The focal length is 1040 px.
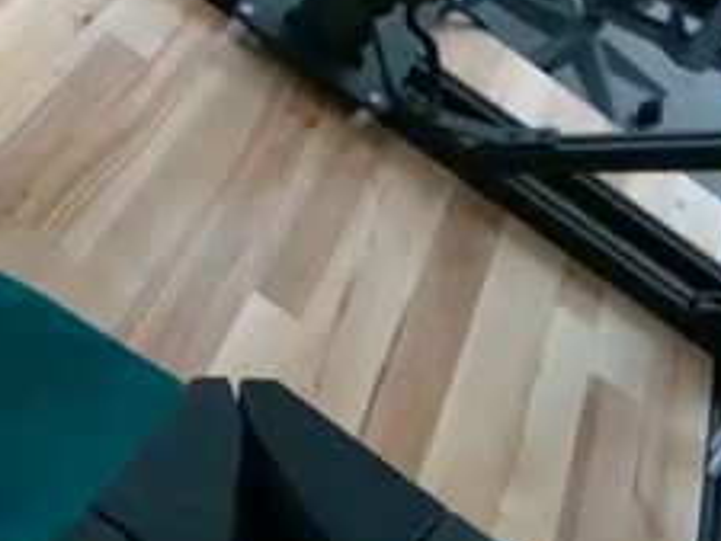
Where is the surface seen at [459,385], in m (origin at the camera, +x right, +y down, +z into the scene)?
(0.057, 0.070, 0.656)

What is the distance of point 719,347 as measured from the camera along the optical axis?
31.74 inches

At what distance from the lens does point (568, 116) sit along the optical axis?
87.8 cm

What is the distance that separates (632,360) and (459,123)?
20.2 centimetres

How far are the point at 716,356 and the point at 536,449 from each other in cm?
21.4

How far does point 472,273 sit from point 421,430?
0.142 metres

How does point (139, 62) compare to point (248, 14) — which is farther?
point (248, 14)

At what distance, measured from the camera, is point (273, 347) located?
0.591 meters

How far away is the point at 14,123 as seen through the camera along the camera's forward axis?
574 millimetres

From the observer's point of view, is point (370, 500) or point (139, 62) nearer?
point (370, 500)

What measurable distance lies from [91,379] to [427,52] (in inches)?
15.52

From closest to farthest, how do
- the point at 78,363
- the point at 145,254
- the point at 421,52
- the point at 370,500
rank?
the point at 370,500
the point at 78,363
the point at 145,254
the point at 421,52

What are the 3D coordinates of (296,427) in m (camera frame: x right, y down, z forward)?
(-0.006, 0.014, 0.093)

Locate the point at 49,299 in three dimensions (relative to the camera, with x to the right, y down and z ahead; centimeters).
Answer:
(-15.8, 1.5, 51.2)

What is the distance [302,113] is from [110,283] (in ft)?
0.732

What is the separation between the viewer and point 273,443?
0.089 metres

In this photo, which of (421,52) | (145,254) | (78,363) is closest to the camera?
(78,363)

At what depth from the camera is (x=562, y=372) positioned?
0.713m

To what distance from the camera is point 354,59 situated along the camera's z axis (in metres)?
0.739

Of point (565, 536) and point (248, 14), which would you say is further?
point (248, 14)

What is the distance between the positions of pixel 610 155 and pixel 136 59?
32.2 centimetres

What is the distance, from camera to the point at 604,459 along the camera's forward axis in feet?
2.264

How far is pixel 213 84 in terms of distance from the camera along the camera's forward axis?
26.96 inches
